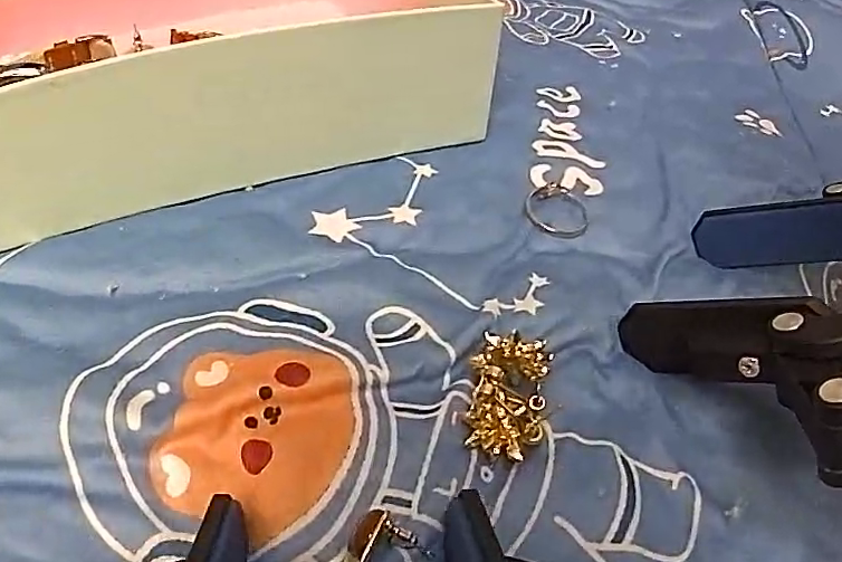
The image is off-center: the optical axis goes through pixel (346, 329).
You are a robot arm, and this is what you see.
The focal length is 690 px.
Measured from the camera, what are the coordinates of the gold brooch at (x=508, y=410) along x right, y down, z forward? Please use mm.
(33, 16, 139)

